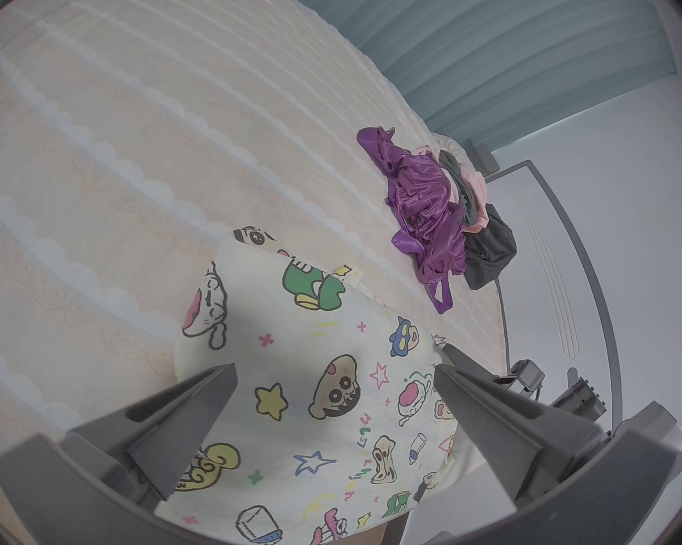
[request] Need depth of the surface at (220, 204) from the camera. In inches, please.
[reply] It's roughly 5.7 inches from the lens.
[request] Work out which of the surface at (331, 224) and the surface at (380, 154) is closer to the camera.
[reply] It's the surface at (331, 224).
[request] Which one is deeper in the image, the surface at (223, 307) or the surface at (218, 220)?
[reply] The more distant is the surface at (218, 220).
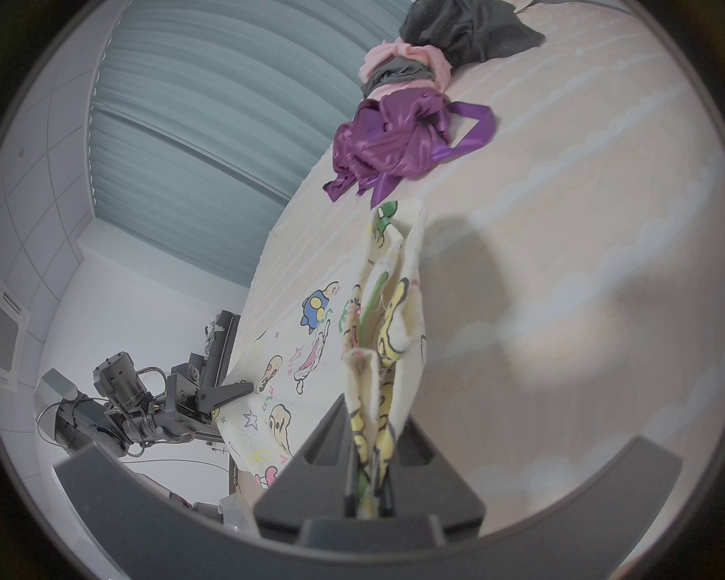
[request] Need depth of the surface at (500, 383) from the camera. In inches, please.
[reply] It's roughly 3.2 inches from the lens.
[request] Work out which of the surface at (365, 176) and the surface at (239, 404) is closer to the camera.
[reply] It's the surface at (239, 404).
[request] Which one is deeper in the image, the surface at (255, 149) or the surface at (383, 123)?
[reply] The more distant is the surface at (255, 149).
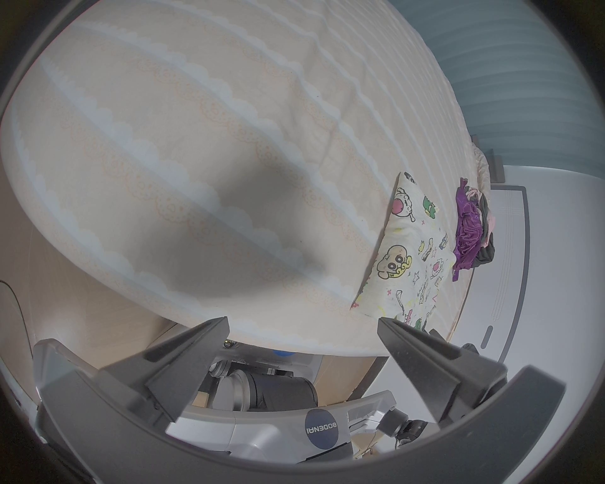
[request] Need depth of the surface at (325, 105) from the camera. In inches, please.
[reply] It's roughly 5.5 inches from the lens.
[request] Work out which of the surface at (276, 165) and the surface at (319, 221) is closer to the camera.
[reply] It's the surface at (276, 165).
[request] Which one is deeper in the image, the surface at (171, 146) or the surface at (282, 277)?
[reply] The more distant is the surface at (282, 277).
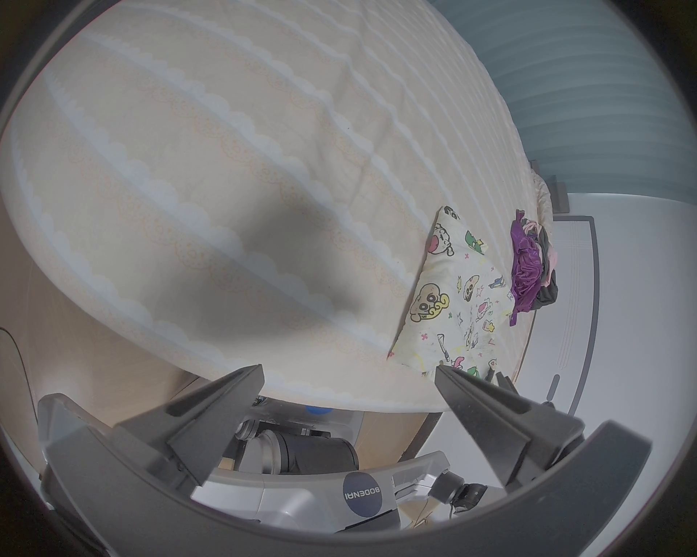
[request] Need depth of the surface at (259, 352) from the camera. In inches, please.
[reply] It's roughly 5.1 inches from the lens.
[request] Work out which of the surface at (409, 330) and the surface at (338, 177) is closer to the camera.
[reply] It's the surface at (338, 177).
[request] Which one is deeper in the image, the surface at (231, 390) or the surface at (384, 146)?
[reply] The more distant is the surface at (384, 146).
